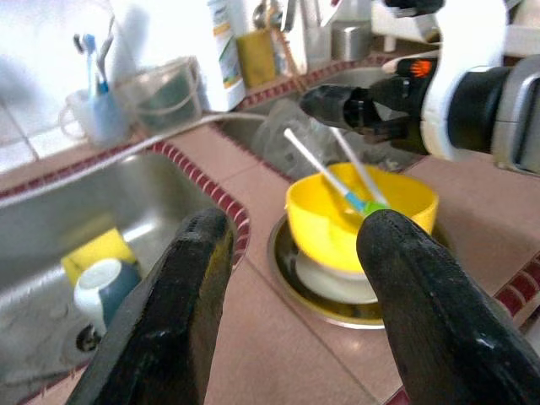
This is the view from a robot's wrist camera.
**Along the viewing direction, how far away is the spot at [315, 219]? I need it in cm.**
It's roughly 22.9 centimeters from the lens.

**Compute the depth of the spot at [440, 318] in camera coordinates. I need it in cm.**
Its depth is about 6.2 centimeters.

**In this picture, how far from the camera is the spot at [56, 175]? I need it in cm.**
I'd say 49.7 centimeters.

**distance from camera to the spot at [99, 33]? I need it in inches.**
Somewhere near 17.6 inches.

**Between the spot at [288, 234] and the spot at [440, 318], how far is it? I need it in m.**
0.239 meters or so.

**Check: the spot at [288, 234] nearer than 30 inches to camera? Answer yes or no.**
Yes.

